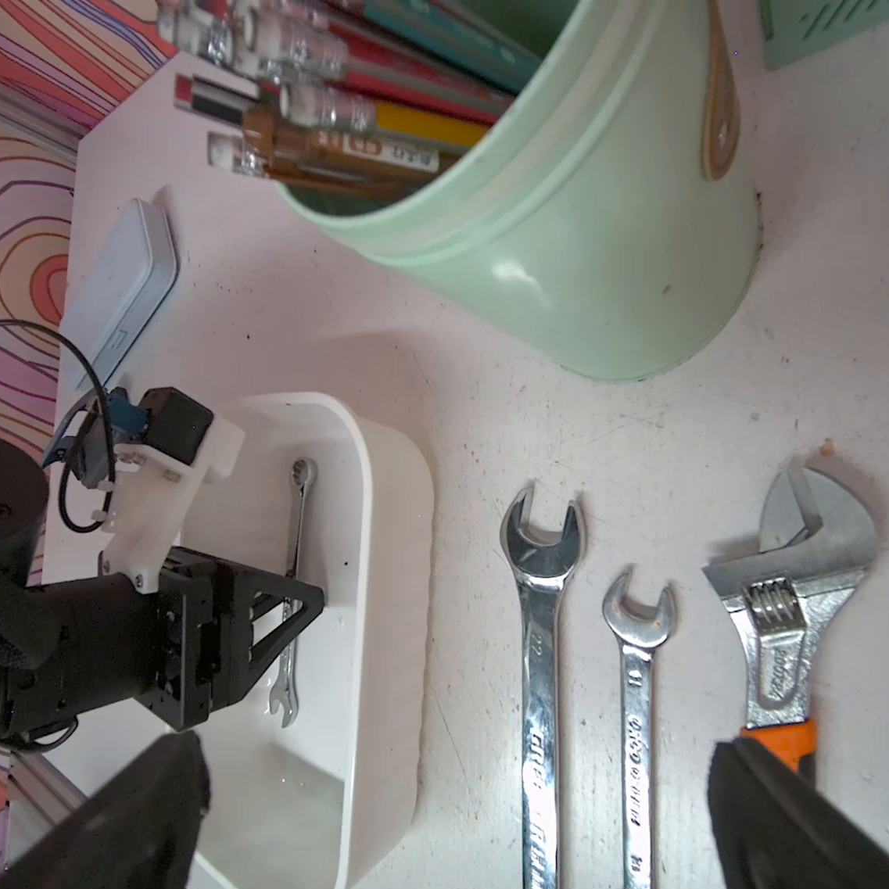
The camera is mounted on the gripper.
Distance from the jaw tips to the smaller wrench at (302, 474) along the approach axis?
0.260 m

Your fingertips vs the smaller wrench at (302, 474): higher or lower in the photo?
lower

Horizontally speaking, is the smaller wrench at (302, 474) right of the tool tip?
no

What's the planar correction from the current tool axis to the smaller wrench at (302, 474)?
left 0.118 m, then down 0.077 m

